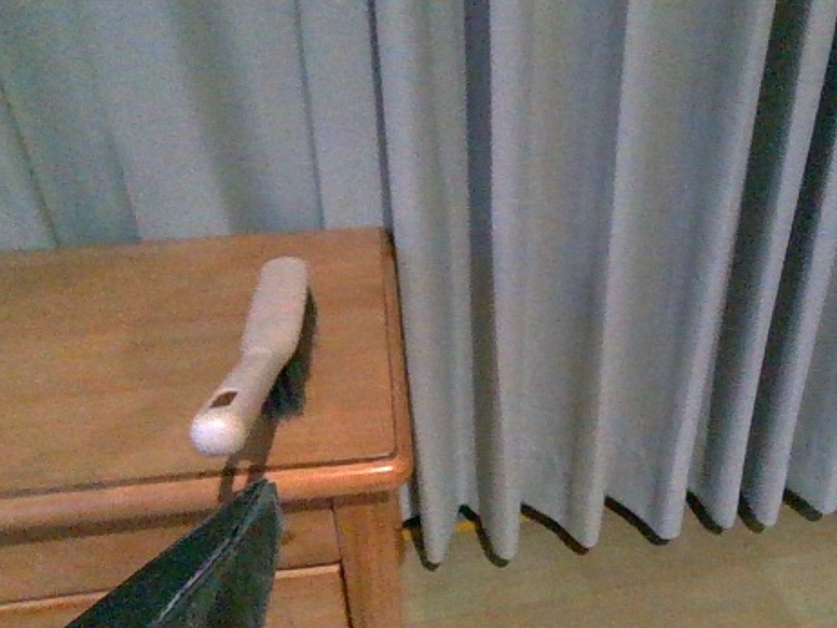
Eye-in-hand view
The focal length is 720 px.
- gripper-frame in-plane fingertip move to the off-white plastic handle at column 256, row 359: left: 16.2 centimeters and down: 15.6 centimeters
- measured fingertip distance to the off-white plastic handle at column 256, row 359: 37.4 centimeters
